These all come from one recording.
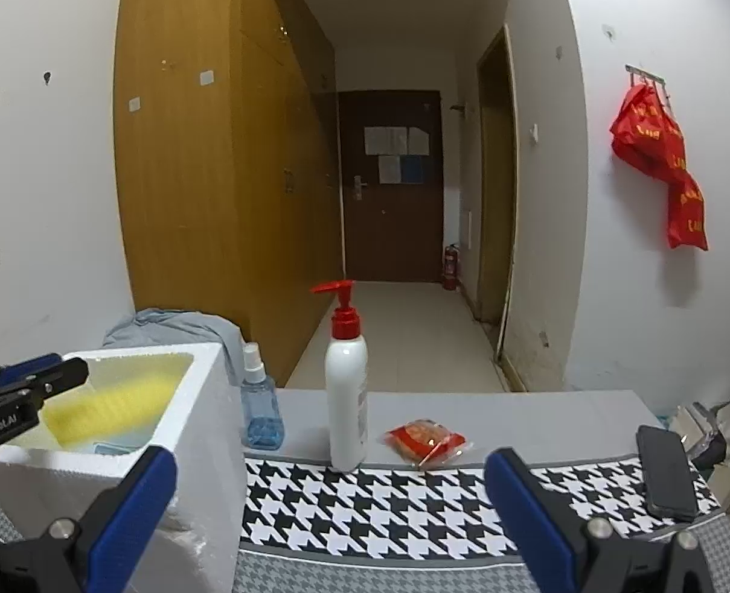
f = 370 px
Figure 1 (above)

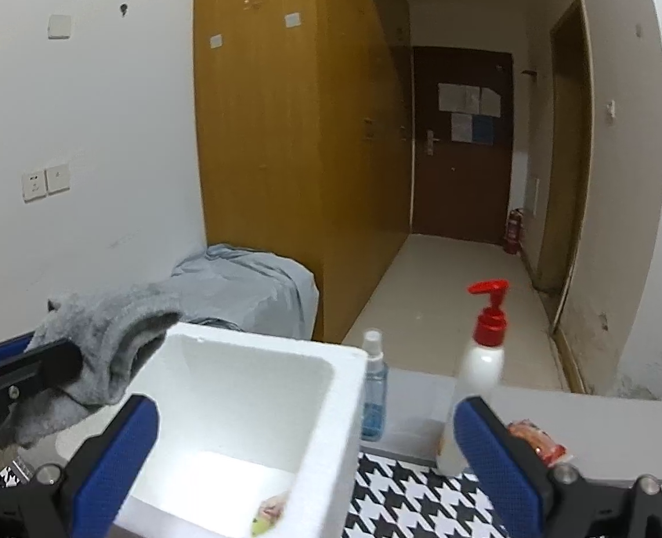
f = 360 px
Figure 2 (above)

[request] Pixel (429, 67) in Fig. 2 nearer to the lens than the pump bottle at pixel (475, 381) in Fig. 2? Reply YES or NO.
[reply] NO
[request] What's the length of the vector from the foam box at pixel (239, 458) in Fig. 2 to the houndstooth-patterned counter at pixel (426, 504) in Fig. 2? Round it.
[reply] Around 0.2 m.
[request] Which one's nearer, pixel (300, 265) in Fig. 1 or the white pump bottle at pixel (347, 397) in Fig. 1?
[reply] The white pump bottle at pixel (347, 397) in Fig. 1, it seems.
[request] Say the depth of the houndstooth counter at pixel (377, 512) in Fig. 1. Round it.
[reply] The depth is 0.3 m.
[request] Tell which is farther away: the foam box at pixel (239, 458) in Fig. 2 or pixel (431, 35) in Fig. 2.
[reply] Pixel (431, 35) in Fig. 2.
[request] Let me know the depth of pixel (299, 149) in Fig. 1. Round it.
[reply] Estimated at 2.2 m.
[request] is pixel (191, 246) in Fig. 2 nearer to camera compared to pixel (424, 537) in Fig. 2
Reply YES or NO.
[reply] NO
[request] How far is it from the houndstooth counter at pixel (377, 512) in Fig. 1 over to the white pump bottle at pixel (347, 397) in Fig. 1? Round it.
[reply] Roughly 0.1 m in a straight line.
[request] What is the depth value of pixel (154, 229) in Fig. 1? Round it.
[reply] Roughly 1.4 m.
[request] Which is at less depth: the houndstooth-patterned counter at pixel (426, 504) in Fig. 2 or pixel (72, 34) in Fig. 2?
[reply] the houndstooth-patterned counter at pixel (426, 504) in Fig. 2
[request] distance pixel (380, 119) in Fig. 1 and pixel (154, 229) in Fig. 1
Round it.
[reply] ~2.8 m
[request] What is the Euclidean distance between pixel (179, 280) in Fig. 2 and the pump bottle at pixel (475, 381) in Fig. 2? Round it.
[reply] Straight line: 1.3 m.
